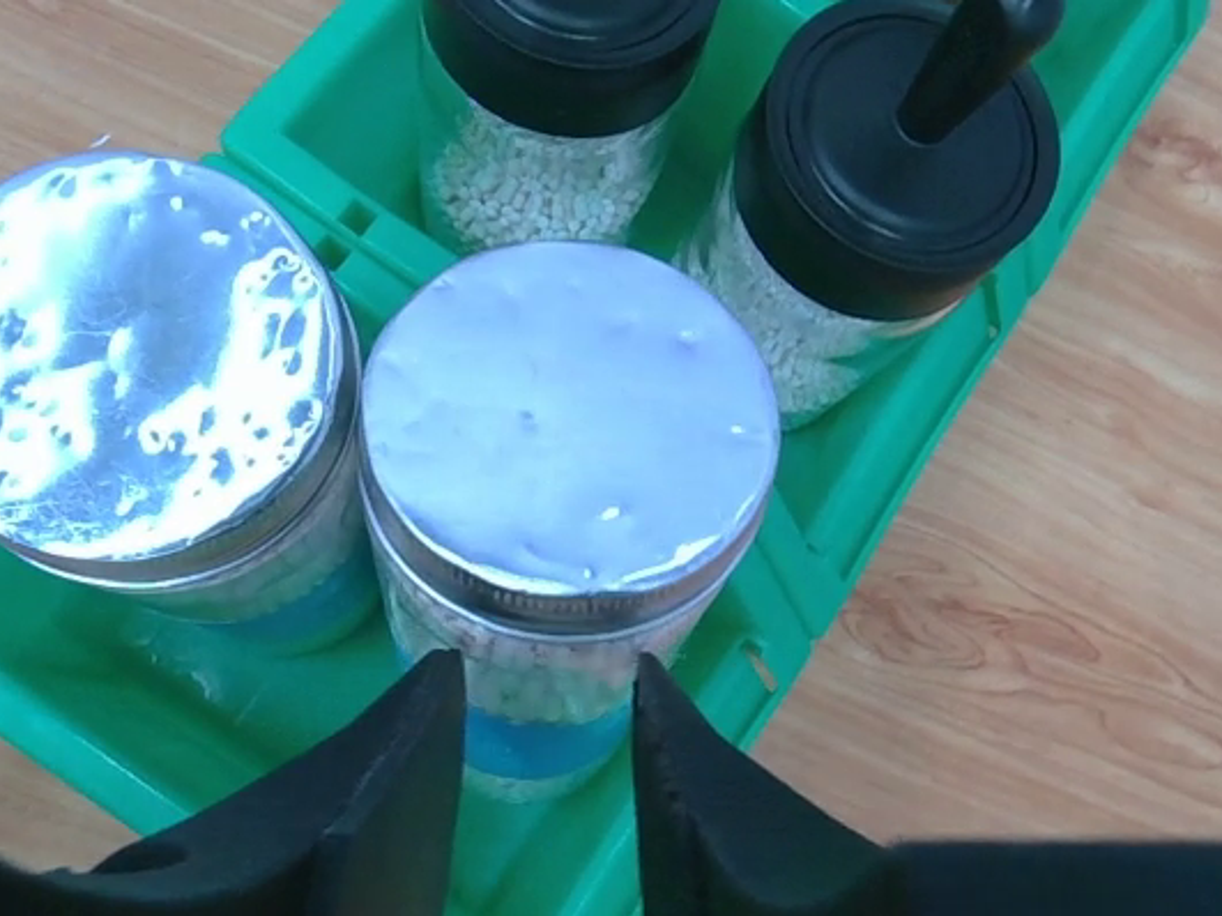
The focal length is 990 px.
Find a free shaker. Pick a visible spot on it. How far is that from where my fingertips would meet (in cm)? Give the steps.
Where the fingertips would meet: pixel (539, 675), depth ≈ 14.9 cm
Free shaker: pixel (891, 173), depth ≈ 19.1 cm
Ahead = object depth − fingertip depth = 19.1 − 14.9 = 4.2 cm
Right of the fingertips ≈ 6.6 cm
Down from the fingertips ≈ -9.2 cm
Straight-line distance = √(ahead² + right² + down²) = √(4.2² + 6.6² + (-9.2)²) = 12.1 cm
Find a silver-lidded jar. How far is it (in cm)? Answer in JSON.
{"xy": [125, 346], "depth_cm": 12.5}
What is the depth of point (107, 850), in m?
0.26
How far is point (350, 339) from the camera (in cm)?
13.8
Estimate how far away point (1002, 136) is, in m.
0.19
